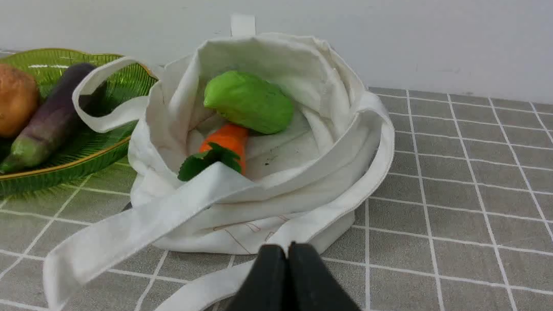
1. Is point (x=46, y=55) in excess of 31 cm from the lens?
yes
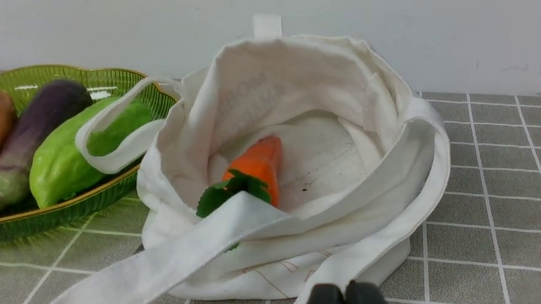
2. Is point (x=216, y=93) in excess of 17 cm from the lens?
yes
